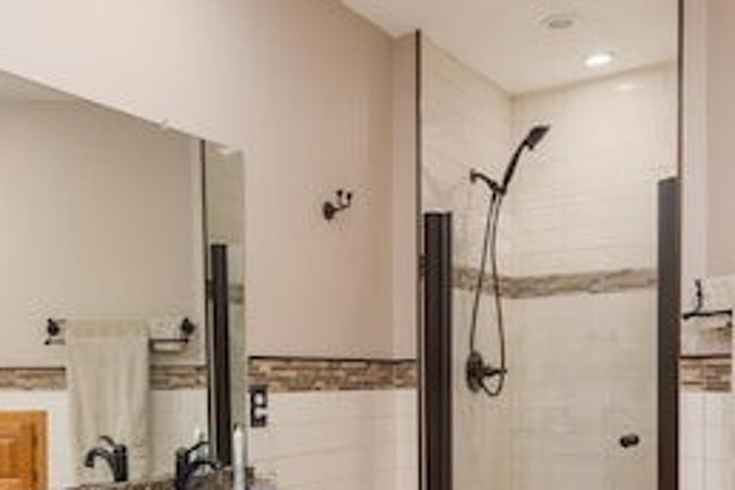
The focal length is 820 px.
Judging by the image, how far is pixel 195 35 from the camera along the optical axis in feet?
8.01

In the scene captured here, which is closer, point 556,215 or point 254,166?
point 254,166

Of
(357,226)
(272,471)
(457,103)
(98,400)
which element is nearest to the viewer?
(98,400)

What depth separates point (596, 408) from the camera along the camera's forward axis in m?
3.73

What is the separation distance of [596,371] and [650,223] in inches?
26.1

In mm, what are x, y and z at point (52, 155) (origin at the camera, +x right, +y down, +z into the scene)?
(-774, -214, 1976)

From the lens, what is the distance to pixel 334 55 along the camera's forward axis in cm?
308

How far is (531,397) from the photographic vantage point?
12.8 feet

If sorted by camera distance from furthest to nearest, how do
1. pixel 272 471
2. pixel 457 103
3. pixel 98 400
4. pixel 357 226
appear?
pixel 457 103, pixel 357 226, pixel 272 471, pixel 98 400

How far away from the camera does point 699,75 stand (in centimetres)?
288

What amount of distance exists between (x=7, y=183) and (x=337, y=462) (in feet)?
4.98

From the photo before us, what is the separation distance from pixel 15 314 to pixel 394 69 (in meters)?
2.00

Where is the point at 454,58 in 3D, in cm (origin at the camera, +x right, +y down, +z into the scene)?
(33, -74, 367)

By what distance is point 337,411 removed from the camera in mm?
2864

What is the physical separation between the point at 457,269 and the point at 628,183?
2.89 feet

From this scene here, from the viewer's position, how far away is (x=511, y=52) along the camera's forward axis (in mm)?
3665

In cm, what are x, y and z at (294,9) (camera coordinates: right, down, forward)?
(-26, -76, 289)

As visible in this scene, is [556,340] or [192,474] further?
[556,340]

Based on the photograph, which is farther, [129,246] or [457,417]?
[457,417]

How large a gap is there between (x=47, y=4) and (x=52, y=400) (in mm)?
945

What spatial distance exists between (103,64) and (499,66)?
211cm

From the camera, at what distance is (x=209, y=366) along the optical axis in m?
2.33

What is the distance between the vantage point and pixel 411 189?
332 centimetres
